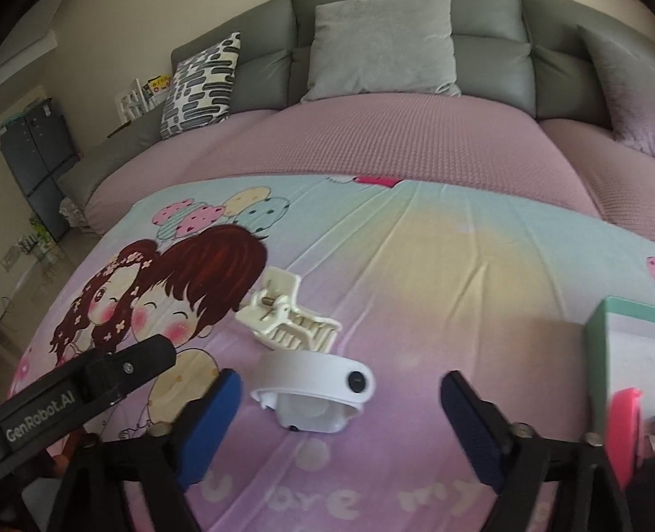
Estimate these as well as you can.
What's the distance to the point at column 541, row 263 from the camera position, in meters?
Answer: 0.163
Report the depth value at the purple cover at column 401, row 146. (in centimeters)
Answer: 34.8
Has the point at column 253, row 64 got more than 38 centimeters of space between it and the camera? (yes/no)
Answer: yes
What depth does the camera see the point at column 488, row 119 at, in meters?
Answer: 0.402
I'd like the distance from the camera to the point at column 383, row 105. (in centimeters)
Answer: 49.0
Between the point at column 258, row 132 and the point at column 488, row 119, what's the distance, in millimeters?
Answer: 461
